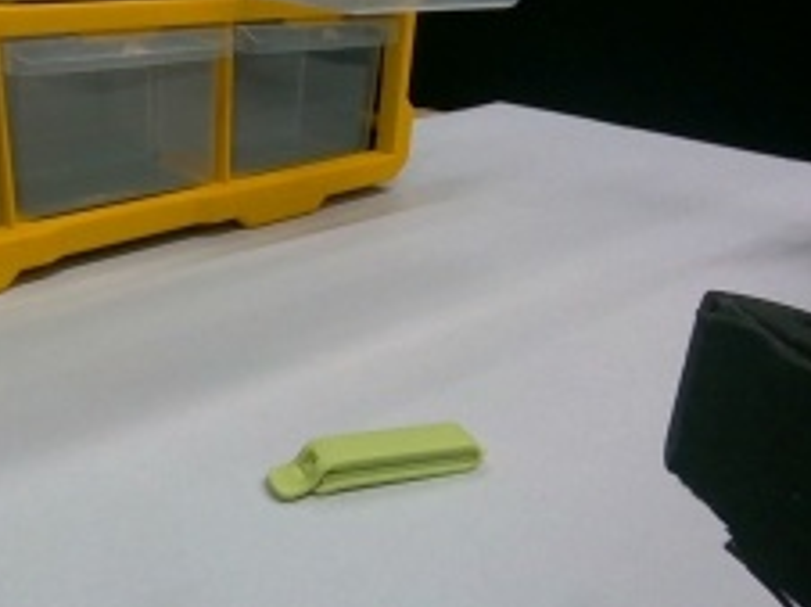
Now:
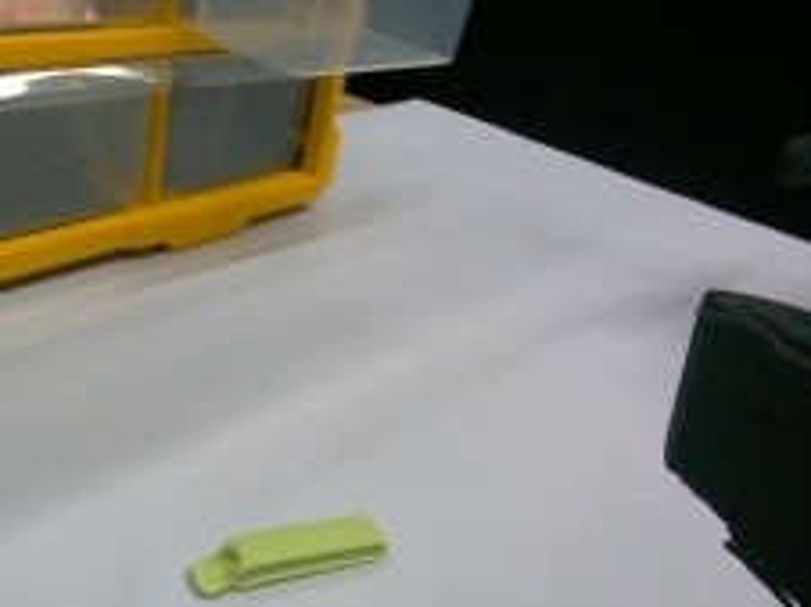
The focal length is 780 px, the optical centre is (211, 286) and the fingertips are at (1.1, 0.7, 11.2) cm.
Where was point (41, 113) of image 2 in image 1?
[108, 82]
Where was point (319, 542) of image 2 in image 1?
[407, 444]
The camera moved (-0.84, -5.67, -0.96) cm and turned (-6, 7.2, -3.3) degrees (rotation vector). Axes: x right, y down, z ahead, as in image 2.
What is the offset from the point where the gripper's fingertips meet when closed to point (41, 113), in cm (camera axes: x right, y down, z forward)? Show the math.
Same point in image 1: (108, 82)
Lens distortion: small
Without the rotation = (108, 82) rotated by (6, -7.2, 3.3) degrees = (16, -23)
Shift in y = -23 - 113 = -136 px
Pixels from centre = -23 - 286 = -309 px
Depth = (focal length * move down - pixels from centre * move ahead) / shift = (780 * (-5.67) - (-309) * (-0.96)) / (-136) = (-4422.6 - 296.64) / (-136) = -4719.24 / (-136) = 34.7 cm
Right of the camera = (x - centre x) * depth / focal length = (41 - 211) * 34.7 / 780 = -7.6 cm
Down from the camera = (y - centre y) * depth / focal length = (113 - 286) * 34.7 / 780 = -7.7 cm
From the fingertips = (right, down, depth) - fingertips = (-7.6, -7.7, 34.7) - (1.1, 0.7, 11.2) = (-8.7, -8.4, 23.5) cm
If I closed now, would that point be between the fingertips? no
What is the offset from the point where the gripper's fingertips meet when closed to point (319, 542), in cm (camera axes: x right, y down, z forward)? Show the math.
Same point in image 1: (407, 444)
Lens distortion: small
Without the rotation = (407, 444) rotated by (6, -7.2, 3.3) degrees = (297, 366)
Shift in y = 366 - 542 = -176 px
Pixels from centre = 366 - 286 = 80 px
Depth = (focal length * move down - pixels from centre * move ahead) / shift = (780 * (-5.67) - 80 * (-0.96)) / (-176) = (-4422.6 - (-76.8)) / (-176) = -4345.8 / (-176) = 24.7 cm
Right of the camera = (x - centre x) * depth / focal length = (319 - 211) * 24.7 / 780 = 3.4 cm
Down from the camera = (y - centre y) * depth / focal length = (542 - 286) * 24.7 / 780 = 8.1 cm
From the fingertips = (right, down, depth) - fingertips = (3.4, 8.1, 24.7) - (1.1, 0.7, 11.2) = (2.3, 7.4, 13.5) cm
If I closed now, would that point be between the fingertips? no
